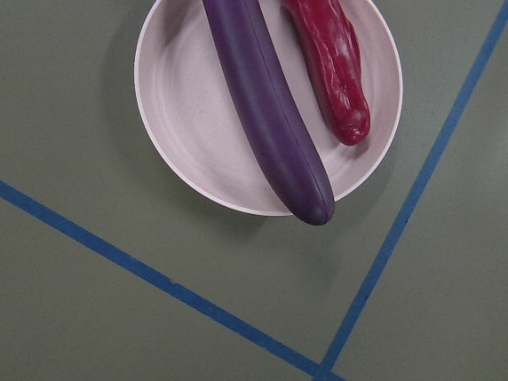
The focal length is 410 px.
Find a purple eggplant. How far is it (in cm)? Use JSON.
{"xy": [280, 140], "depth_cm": 26.9}
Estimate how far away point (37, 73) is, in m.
0.304
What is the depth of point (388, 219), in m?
0.328
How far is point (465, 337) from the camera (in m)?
0.327
